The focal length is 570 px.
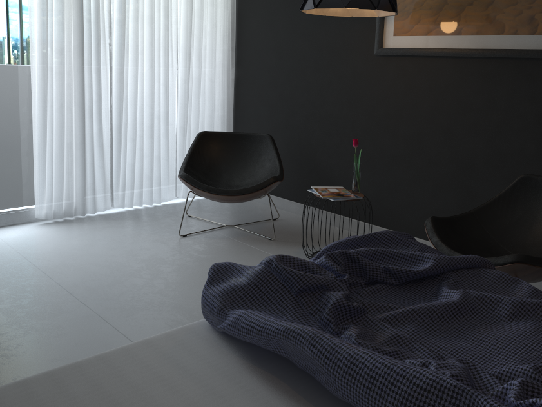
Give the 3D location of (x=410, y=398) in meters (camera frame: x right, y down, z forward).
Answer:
(0.28, 0.39, 1.18)

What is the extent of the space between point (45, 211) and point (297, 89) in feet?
7.15

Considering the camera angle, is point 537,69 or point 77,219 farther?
point 77,219

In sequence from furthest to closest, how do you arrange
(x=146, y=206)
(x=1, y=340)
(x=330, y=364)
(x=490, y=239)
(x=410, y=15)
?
(x=146, y=206), (x=410, y=15), (x=490, y=239), (x=1, y=340), (x=330, y=364)

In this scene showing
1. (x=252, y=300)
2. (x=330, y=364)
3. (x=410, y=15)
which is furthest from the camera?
(x=410, y=15)

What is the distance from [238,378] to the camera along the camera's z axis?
153cm

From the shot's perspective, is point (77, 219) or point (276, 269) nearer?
point (276, 269)

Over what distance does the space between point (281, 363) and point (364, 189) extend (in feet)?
9.09

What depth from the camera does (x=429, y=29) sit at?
3638mm

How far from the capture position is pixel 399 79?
387 centimetres

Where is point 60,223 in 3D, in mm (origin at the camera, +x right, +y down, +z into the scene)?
(-1584, 148, 4301)

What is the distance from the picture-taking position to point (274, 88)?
15.8 feet

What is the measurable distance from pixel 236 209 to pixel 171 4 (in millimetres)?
1794

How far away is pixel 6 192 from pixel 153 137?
1197 mm

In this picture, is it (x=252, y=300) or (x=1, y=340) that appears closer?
(x=252, y=300)

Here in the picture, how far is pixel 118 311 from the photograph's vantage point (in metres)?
2.89

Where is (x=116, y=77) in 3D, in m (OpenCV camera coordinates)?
(-1.22, -0.99, 4.44)

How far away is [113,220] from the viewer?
4423 mm

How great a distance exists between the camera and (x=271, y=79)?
484cm

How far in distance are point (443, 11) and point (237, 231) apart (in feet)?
6.89

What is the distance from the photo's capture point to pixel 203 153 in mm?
4490

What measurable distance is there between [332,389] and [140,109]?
3.69m

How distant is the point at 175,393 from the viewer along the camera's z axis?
1.46 m
